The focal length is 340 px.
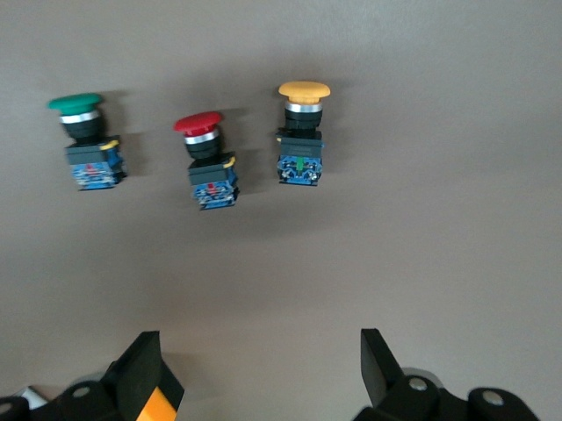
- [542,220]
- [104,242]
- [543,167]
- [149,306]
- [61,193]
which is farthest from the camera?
[149,306]

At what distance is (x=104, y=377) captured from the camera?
11.3 centimetres

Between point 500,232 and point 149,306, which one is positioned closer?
point 500,232

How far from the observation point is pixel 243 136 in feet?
0.985

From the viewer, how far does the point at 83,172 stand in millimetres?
293

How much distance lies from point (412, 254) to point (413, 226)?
3.2 cm

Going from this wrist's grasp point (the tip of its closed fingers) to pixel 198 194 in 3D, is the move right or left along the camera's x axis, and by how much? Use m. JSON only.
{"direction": "left", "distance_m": 0.062}

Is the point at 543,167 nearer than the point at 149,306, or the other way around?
the point at 543,167

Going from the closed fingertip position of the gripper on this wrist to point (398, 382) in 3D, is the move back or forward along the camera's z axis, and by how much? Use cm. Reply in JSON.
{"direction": "back", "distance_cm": 5.7}

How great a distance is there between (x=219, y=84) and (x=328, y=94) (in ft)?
0.302

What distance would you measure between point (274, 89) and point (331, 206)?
118mm

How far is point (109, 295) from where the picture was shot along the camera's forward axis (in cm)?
39.1

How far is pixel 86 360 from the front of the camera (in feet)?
1.450

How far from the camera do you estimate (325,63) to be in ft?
0.885

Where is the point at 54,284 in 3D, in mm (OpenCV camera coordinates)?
(-266, 85, 391)

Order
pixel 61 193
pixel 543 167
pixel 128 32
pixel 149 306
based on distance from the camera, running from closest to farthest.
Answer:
pixel 128 32 → pixel 543 167 → pixel 61 193 → pixel 149 306

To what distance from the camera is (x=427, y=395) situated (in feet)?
0.323

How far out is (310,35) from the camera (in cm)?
26.2

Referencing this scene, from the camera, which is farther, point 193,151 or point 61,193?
point 61,193

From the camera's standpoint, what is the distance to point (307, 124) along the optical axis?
0.866 feet

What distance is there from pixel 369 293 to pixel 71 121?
1.060 feet

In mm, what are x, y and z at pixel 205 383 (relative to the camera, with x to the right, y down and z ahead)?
(-102, 227, 446)

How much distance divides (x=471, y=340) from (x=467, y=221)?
0.515ft

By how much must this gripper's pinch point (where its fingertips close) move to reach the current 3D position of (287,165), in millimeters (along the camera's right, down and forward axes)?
(14, -98, 115)

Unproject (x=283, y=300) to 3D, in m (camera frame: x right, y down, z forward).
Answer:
(0.000, 0.098, 0.376)

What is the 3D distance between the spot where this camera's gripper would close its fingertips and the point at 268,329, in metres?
0.245

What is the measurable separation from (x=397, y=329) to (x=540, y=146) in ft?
0.755
